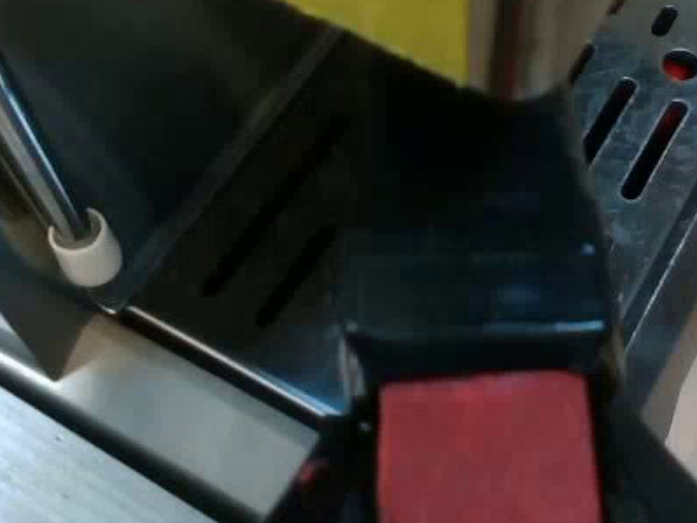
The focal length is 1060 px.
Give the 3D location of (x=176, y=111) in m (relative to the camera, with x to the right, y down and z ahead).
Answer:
(-0.040, -0.035, 0.250)

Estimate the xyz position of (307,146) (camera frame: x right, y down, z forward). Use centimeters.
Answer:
(-1.1, -3.1, 28.5)

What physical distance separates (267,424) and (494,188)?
0.506ft

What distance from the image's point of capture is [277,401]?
0.250m

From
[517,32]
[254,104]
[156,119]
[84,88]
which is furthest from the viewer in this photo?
[254,104]

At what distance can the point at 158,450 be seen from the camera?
250mm

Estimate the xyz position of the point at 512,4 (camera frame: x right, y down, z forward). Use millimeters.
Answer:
(13, -20, 81)

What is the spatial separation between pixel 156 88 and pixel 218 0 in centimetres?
2.5

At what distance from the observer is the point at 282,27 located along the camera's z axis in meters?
0.279

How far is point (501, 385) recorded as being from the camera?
0.098 m

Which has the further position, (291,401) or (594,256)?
(291,401)

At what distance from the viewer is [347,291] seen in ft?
0.324

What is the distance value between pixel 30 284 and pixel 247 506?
68 mm

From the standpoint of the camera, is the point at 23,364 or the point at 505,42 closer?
the point at 505,42

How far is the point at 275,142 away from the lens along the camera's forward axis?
0.939 ft

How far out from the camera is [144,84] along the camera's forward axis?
23.3cm

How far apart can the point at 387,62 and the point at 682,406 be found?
0.723 ft

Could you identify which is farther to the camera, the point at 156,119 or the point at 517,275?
the point at 156,119

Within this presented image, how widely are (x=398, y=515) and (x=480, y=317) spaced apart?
19 mm

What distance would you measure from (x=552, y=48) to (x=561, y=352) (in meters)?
0.028

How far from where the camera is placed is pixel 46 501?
0.808ft

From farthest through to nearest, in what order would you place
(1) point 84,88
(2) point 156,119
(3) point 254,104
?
1. (3) point 254,104
2. (2) point 156,119
3. (1) point 84,88

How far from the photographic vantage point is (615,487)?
0.311 ft
